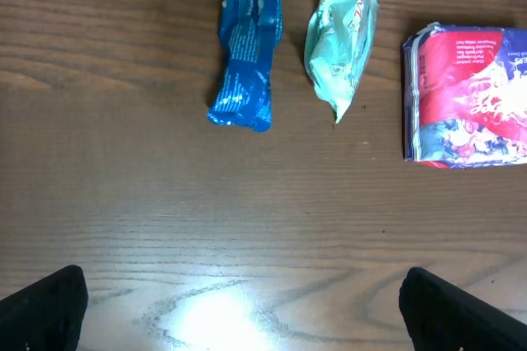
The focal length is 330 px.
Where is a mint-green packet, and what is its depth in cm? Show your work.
Position in the image: (344, 18)
Edges: (306, 46), (368, 57)
Apparent span = sqrt((368 - 306)^2 + (57 - 46)^2) = 63 px
True span: about 5.6 cm
Distance = focal length * true span / apparent span = 330 * 5.6 / 63 = 29.3 cm
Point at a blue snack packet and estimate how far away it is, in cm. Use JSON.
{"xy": [251, 14], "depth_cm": 27.6}
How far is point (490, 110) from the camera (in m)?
0.29
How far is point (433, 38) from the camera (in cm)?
28.3
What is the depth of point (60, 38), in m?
0.28
